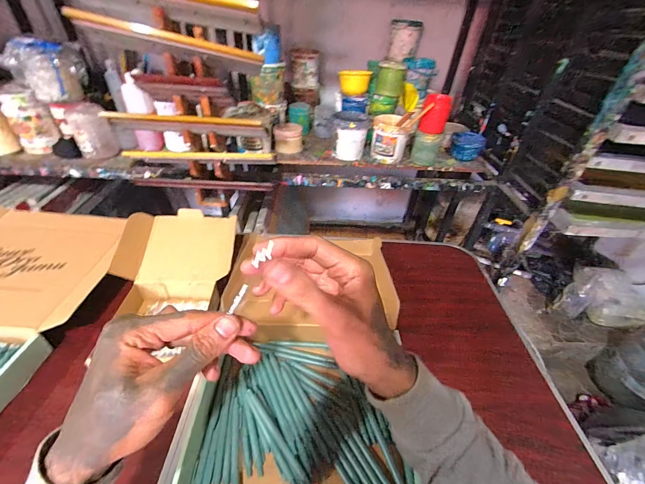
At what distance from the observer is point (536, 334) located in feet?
4.040

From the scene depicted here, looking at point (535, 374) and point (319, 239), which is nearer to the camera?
point (319, 239)

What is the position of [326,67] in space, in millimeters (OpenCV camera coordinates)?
(18, -746, 1221)

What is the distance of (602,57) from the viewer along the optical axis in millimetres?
594

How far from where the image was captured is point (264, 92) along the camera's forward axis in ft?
3.026

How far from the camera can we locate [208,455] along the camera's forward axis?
38.0cm

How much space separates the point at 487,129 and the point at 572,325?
87.7 centimetres

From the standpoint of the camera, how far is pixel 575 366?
1.136 m

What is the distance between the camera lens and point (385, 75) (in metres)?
0.940

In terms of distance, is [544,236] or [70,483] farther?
[544,236]

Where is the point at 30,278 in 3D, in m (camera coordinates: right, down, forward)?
(-0.552, 0.070, 0.542)

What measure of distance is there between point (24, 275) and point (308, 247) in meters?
0.635

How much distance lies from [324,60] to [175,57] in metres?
0.773

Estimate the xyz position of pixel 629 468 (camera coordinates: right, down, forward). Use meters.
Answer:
(0.712, 0.525, 0.664)

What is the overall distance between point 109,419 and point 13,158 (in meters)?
1.068

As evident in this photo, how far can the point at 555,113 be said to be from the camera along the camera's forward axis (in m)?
0.696

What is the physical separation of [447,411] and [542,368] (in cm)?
41.9

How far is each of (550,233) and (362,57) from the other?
1184 millimetres

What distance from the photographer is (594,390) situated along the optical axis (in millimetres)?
1056

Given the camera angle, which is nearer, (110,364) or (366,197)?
(110,364)

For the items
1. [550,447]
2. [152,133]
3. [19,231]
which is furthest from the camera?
[152,133]

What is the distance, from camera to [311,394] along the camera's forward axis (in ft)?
1.471

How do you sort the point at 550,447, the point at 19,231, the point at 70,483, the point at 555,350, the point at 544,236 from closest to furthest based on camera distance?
the point at 70,483 → the point at 550,447 → the point at 19,231 → the point at 555,350 → the point at 544,236
